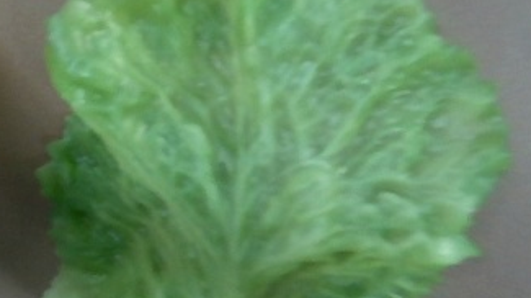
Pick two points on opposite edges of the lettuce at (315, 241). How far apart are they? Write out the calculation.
Real size: about 10.9 cm
Edges: (56, 241), (469, 241)
Size in pixels = 469 - 56 = 413 px
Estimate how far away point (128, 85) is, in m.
0.144
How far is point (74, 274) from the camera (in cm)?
17.0
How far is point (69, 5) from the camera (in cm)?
14.3
